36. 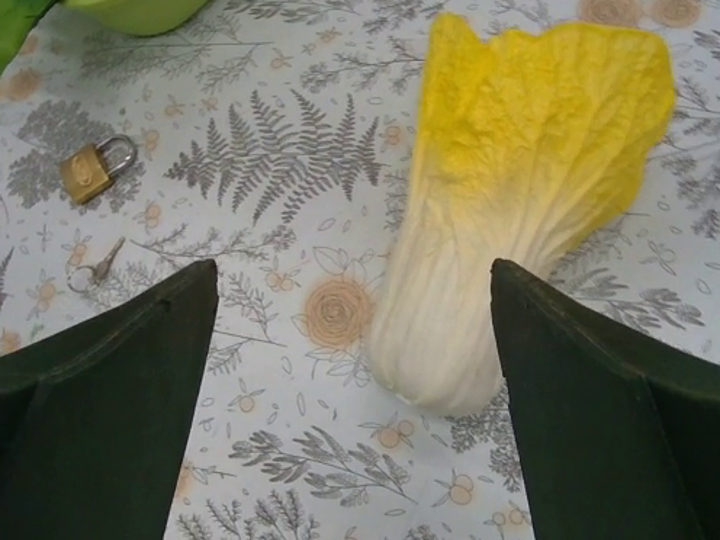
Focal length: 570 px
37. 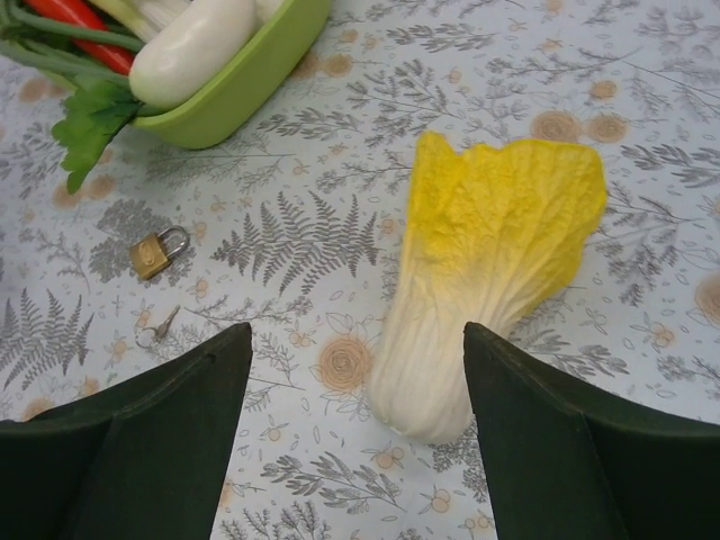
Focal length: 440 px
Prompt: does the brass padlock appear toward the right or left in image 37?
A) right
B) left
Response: B

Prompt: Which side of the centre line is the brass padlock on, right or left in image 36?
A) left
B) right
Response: A

